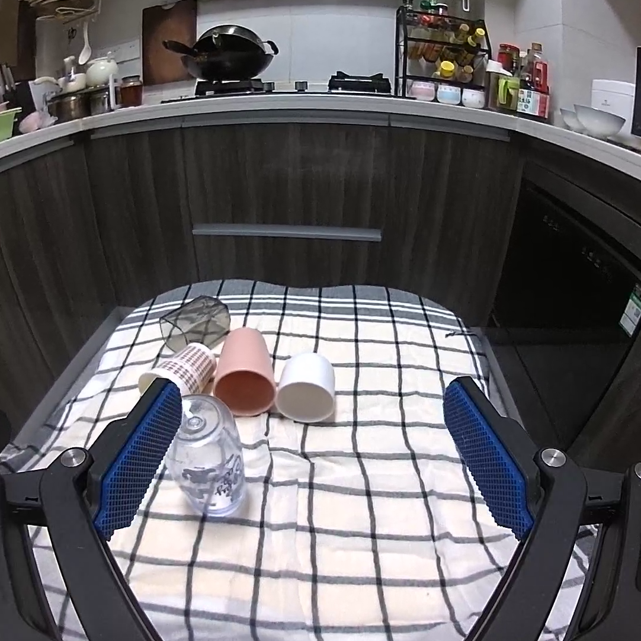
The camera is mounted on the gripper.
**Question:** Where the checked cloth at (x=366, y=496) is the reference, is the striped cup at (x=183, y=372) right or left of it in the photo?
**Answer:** left

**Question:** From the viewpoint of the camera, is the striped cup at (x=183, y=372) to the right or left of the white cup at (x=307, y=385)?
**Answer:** left

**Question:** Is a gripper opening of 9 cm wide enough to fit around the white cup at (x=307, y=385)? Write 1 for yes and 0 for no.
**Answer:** 1

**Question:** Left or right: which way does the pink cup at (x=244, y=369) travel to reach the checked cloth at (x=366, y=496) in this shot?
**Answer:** right

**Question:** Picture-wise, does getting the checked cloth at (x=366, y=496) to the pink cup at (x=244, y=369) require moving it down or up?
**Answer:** up

